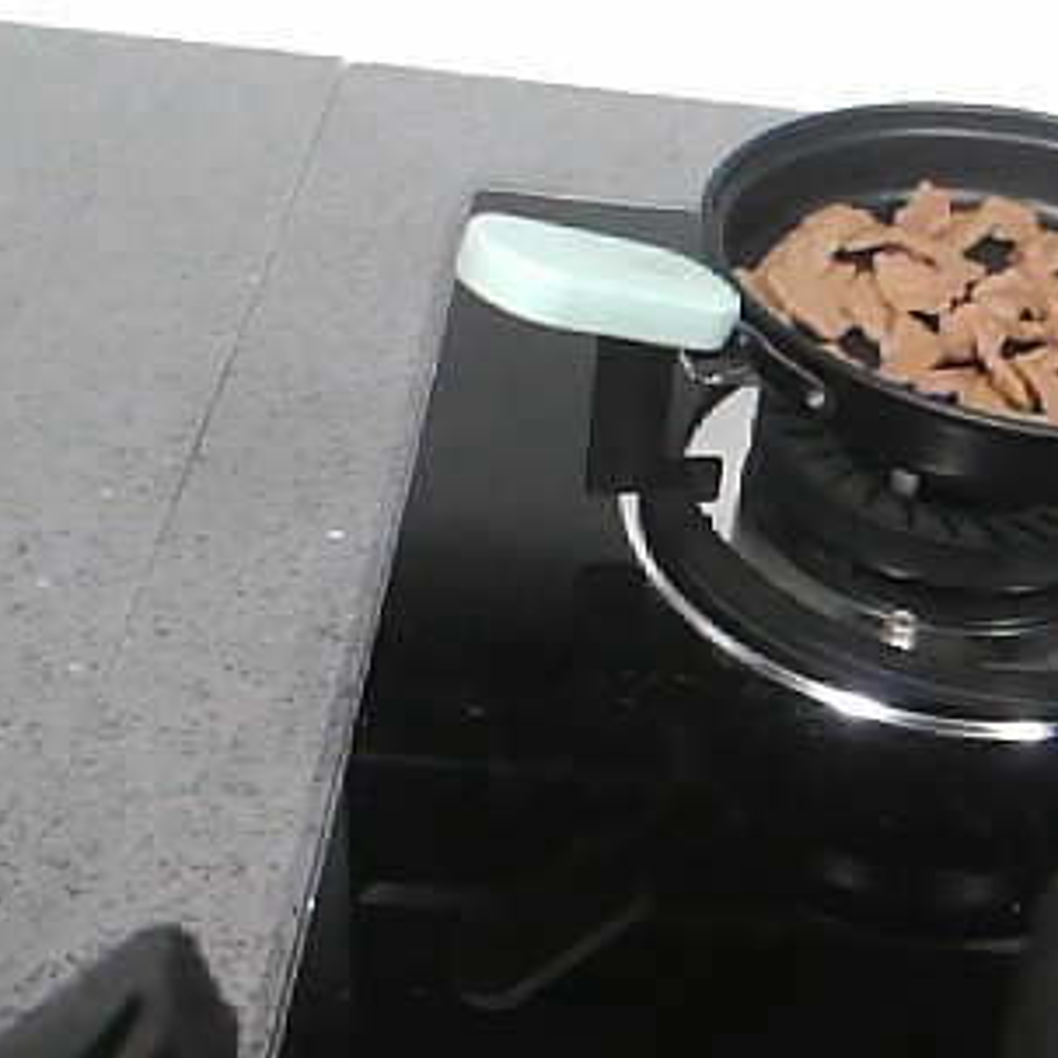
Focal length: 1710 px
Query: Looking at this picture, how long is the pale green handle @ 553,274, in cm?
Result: Best guess, 6.0 centimeters.
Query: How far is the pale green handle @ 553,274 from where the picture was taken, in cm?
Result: Approximately 32.2 centimeters.
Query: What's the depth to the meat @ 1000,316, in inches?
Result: Roughly 16.7 inches from the viewpoint.
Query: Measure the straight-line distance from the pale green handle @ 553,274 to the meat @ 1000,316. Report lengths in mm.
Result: Just about 148 millimeters.
